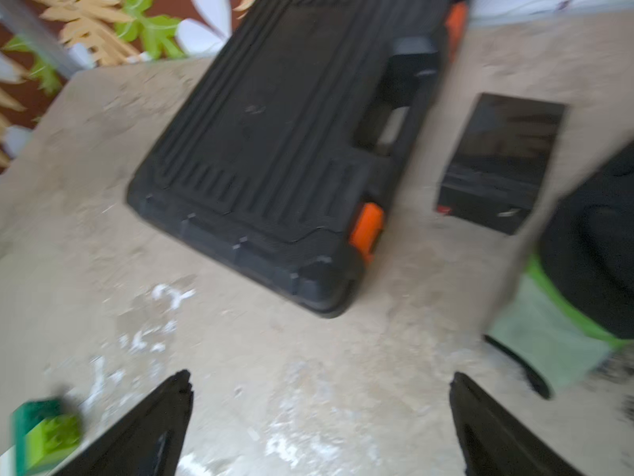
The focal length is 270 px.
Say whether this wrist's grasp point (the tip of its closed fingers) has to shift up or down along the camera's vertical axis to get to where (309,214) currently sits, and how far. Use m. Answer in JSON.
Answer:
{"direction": "up", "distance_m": 0.068}

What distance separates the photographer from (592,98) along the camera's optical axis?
0.861ft

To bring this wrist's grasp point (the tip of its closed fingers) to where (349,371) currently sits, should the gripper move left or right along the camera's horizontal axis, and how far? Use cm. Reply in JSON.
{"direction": "right", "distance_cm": 2.9}

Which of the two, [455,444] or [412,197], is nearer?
[455,444]

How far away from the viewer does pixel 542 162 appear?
0.207 metres

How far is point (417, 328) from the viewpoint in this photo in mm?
233

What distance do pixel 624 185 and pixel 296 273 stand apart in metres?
0.263

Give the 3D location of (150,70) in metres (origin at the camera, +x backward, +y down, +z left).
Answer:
(-0.532, -0.314, 0.335)

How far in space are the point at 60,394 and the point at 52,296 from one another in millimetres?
135

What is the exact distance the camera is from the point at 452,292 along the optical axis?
0.235 m

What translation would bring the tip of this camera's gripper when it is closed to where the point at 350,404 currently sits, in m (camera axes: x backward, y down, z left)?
(-0.131, 0.080, -0.028)

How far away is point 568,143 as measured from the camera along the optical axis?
0.832 ft

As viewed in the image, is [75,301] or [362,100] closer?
[362,100]

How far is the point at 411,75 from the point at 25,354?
56.8 cm

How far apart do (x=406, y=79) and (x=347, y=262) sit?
200 mm

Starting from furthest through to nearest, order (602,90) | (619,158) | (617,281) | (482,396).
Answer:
(602,90) → (619,158) → (617,281) → (482,396)

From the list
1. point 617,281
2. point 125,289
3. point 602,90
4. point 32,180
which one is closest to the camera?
point 617,281

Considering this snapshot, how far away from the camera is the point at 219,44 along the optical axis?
51.1 cm

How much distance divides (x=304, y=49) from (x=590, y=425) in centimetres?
38.7

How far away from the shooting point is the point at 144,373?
0.953 feet

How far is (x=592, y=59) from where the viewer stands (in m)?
0.278

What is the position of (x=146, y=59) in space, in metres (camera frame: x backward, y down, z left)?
(-0.593, -0.372, 0.381)

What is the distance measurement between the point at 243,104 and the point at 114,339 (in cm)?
29.7

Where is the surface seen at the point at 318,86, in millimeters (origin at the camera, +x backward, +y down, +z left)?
(-267, -141, -2)

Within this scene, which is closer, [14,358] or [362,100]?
[362,100]

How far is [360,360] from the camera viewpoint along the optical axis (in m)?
0.236

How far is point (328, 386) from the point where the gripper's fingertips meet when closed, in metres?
0.157
